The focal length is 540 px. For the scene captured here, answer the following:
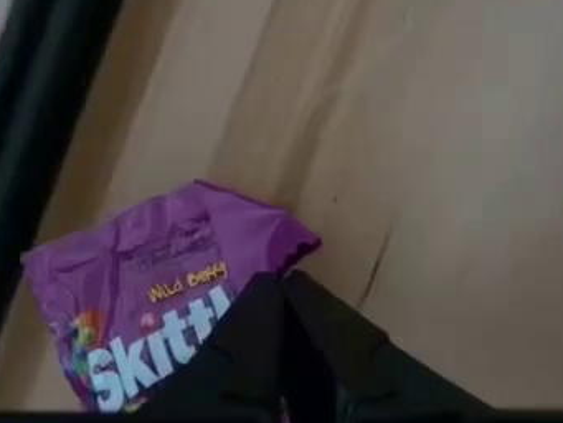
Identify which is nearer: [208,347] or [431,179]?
[208,347]

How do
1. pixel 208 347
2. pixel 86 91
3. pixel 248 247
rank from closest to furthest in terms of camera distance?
1. pixel 208 347
2. pixel 248 247
3. pixel 86 91

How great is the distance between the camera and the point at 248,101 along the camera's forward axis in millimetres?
137

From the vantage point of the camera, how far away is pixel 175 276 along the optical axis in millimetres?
126

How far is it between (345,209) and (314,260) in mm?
15

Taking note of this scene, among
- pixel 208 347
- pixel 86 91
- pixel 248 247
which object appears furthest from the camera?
pixel 86 91

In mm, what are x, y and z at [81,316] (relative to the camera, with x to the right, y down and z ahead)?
(-50, 26, 129)

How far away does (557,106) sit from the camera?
125 millimetres

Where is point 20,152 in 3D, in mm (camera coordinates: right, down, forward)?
(-70, -16, 136)

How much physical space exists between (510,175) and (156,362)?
93 millimetres

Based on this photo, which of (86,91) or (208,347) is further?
(86,91)

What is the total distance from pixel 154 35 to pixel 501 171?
93 millimetres

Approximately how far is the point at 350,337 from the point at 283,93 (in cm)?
7.7

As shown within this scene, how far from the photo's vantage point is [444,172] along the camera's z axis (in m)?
0.130

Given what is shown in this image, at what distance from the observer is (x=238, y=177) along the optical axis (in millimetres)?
139

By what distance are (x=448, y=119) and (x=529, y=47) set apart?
0.023m

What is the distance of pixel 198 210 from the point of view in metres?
0.128

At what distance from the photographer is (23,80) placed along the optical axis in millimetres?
131

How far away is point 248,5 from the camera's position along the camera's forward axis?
0.136m

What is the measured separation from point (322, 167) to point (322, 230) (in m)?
0.016

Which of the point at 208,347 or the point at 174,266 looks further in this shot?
the point at 174,266

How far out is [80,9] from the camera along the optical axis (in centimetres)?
13.1

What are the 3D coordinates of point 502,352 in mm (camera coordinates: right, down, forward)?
(51, 33, 130)
